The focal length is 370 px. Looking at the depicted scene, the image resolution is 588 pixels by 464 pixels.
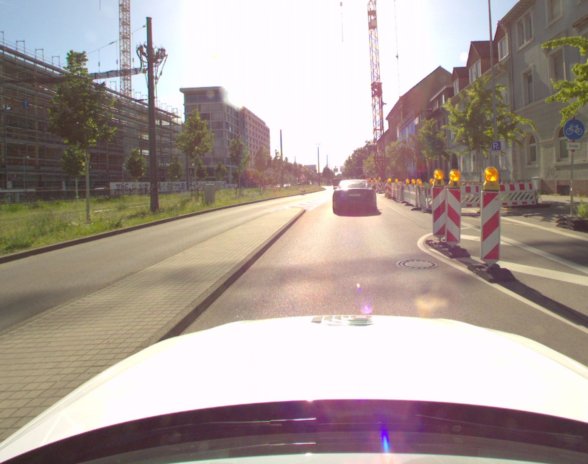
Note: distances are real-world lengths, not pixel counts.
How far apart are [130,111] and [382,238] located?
278ft

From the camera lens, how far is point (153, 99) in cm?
1832

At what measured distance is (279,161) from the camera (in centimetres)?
5290

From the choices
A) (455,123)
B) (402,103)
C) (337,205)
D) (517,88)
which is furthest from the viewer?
(402,103)

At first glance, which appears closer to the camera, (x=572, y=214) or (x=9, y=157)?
(x=572, y=214)

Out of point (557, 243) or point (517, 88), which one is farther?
point (517, 88)

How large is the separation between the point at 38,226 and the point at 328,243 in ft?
20.8

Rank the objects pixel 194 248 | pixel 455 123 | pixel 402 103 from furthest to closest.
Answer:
pixel 402 103
pixel 455 123
pixel 194 248

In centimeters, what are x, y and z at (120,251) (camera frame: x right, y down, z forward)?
(-378, 36, 891)

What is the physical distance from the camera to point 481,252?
5554mm

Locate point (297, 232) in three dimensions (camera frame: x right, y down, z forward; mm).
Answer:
(158, -9, 10587)

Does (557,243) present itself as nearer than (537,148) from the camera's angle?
Yes

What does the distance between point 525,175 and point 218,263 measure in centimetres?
2170

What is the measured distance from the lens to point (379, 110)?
150 ft

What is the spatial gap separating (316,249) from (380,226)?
3691 mm

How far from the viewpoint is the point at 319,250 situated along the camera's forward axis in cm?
780

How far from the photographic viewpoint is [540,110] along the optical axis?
1837cm

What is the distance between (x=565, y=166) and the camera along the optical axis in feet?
55.0

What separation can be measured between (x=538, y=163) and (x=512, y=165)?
2.97 metres

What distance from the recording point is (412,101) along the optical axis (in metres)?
57.3

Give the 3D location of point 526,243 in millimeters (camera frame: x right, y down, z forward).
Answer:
(5000, 255, 7553)

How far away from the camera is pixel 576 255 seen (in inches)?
247

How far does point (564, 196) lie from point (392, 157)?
3150 centimetres
